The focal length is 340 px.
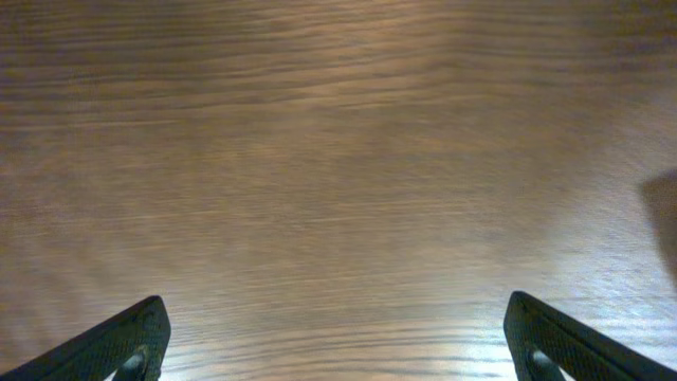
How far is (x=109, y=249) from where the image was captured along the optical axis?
7.94 inches

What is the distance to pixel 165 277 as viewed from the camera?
8.01 inches

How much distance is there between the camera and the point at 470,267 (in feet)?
0.644

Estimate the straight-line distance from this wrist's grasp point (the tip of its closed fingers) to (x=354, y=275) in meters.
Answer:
0.106

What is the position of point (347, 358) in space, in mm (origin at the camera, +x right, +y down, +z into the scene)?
(5, 101, 208)

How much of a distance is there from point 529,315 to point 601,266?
15.0 centimetres

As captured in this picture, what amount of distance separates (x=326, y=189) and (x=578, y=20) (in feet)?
0.517

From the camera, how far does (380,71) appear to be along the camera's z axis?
0.182m

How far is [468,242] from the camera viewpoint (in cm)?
19.4

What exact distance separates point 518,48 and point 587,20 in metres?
0.037

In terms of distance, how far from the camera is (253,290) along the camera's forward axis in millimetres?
203

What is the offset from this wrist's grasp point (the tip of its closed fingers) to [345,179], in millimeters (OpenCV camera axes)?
(4, -40, 96)

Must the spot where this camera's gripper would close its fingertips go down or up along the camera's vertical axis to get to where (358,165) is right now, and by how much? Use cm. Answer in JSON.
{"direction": "up", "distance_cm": 4.8}

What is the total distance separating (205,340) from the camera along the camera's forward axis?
0.685 ft

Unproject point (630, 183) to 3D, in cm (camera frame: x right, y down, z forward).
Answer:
(16.0, -0.4, 18.6)

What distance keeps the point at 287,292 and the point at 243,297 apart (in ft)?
0.086

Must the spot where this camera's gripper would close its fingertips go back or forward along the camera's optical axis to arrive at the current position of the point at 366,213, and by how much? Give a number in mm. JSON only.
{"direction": "forward", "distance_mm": 98}

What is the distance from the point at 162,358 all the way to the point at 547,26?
22.0 cm

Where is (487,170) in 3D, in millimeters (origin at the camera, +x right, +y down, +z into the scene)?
(81, -11, 188)

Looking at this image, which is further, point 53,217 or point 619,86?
point 53,217

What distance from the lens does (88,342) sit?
67mm

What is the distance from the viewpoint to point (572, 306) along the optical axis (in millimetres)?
198

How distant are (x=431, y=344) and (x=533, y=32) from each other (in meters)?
0.182
